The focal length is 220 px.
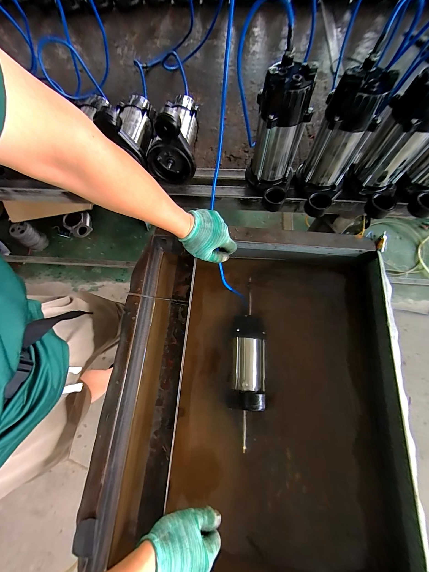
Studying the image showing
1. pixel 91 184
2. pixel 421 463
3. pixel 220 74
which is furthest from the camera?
pixel 421 463

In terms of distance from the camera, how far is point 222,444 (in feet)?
1.879

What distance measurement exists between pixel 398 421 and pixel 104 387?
995mm

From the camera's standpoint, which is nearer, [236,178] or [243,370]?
[243,370]

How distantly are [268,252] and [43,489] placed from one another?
149.2 cm

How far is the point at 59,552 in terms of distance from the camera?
3.023 ft

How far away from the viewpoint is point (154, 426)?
1.353 feet

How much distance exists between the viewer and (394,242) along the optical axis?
1.407 m

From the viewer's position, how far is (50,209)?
4.220ft

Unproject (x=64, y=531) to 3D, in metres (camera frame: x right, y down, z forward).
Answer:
(-0.670, 1.095, 0.960)

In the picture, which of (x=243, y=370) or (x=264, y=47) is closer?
(x=243, y=370)

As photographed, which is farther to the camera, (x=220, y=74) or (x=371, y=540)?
(x=220, y=74)

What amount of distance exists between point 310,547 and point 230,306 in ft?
1.840

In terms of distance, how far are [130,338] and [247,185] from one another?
492mm

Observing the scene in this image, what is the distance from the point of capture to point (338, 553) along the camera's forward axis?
444 millimetres

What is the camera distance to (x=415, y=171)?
526 mm

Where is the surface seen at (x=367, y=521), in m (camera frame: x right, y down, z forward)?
(0.317, 0.488, 0.447)

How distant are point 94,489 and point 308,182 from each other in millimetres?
787

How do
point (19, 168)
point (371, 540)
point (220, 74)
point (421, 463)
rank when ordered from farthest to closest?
point (421, 463), point (220, 74), point (371, 540), point (19, 168)

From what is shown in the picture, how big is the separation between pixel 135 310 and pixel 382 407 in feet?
1.973

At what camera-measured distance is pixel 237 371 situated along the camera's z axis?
1.810 feet

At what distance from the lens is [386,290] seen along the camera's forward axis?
1.621ft

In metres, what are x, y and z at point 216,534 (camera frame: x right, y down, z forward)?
(0.003, 0.407, 0.352)
